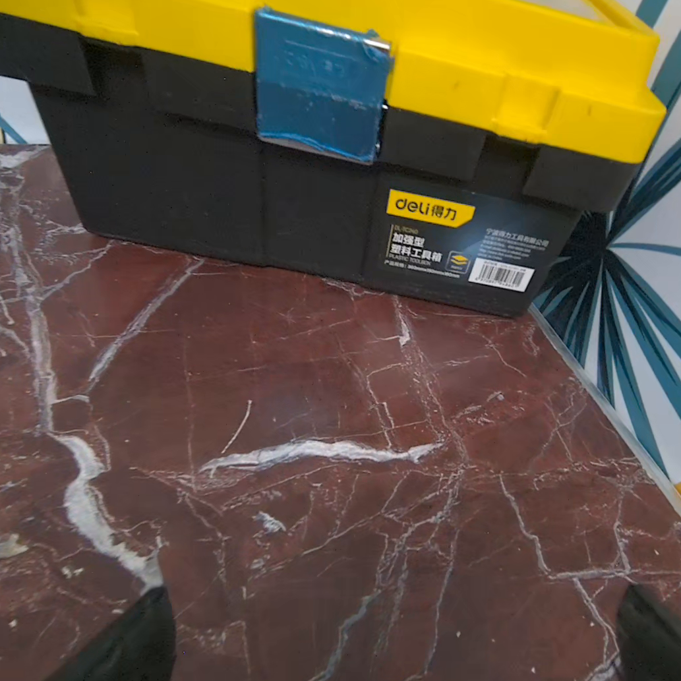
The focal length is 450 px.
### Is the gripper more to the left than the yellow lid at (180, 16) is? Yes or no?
No

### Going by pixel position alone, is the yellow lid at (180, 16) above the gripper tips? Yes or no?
Yes.

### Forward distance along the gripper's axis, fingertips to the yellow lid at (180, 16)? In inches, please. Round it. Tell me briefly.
8 inches more.

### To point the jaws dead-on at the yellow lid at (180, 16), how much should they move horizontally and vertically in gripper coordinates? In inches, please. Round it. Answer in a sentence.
The gripper should go 4 inches left and 5 inches up.

